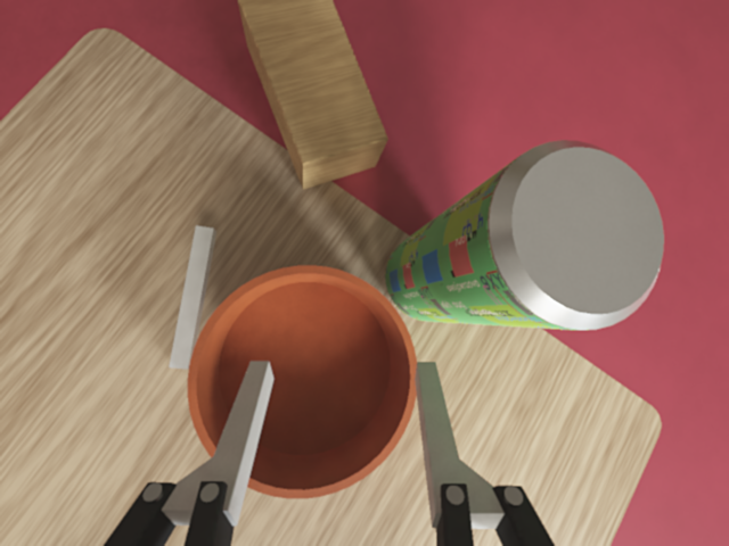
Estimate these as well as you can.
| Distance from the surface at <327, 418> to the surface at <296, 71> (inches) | 7.4 in |
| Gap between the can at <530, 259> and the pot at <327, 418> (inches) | 0.4 in |
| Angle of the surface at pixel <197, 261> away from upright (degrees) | 90° |
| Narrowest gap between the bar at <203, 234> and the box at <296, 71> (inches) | 2.2 in |
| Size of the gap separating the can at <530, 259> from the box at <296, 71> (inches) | 2.0 in |
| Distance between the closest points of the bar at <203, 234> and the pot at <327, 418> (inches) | 0.4 in |
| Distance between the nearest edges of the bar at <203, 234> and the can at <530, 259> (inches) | 4.0 in |
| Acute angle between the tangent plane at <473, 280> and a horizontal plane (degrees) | 90° |
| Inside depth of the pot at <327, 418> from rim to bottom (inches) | 1.5 in |
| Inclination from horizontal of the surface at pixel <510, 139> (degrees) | 0° |
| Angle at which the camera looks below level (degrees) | 79° |
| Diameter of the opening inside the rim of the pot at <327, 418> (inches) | 3.8 in |
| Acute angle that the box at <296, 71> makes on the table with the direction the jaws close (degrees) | 68° |
